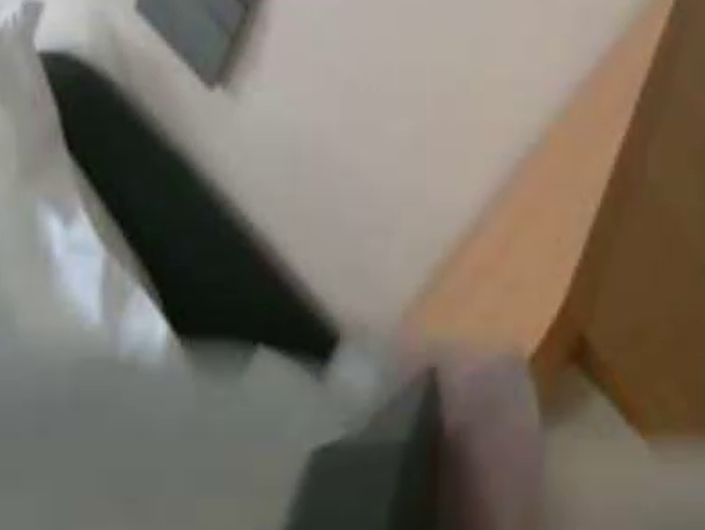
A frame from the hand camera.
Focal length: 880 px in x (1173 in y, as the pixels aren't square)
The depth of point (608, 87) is 21.4 inches.
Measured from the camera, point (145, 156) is 34.5 inches away.
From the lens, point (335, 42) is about 29.7 inches away.
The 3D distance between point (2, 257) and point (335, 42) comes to 12.7 inches.
